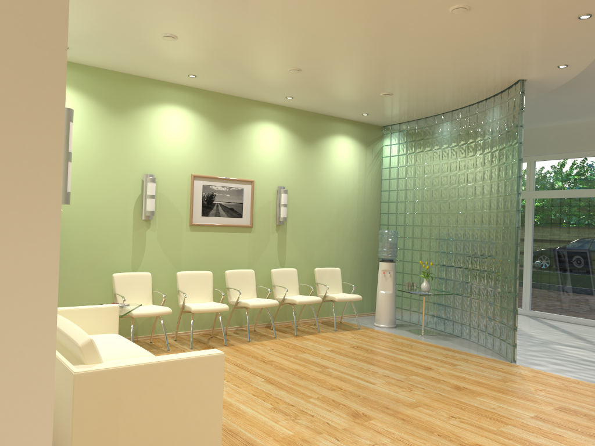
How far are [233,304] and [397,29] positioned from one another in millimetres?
4069

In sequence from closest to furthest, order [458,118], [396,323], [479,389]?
[479,389], [458,118], [396,323]

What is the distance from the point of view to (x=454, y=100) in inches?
282

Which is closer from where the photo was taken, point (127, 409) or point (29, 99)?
point (29, 99)

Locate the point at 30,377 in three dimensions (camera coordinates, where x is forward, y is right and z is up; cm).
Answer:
(210, -109, -63)

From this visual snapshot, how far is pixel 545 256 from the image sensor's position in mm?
9453

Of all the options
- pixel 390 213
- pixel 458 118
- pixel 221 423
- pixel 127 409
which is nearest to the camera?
pixel 127 409

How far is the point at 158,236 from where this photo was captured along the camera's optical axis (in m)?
6.70

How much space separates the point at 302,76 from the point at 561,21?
9.45ft

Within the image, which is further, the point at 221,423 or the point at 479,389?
the point at 479,389

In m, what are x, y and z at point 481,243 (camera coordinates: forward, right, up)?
(7.02, 2.51, -0.27)

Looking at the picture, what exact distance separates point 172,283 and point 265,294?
151 centimetres

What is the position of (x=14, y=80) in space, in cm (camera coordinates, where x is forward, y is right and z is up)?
(205, -113, 57)

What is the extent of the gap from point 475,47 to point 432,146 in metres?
3.16

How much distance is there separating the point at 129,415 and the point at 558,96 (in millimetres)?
7076

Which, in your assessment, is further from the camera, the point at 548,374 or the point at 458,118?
the point at 458,118

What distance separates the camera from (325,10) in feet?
14.2

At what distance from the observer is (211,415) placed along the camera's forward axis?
3.08 meters

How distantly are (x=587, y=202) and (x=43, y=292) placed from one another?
29.9ft

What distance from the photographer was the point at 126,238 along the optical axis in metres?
6.45

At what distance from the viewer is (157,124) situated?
6.66m

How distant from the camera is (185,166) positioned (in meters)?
6.90

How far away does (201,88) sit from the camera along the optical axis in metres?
7.00
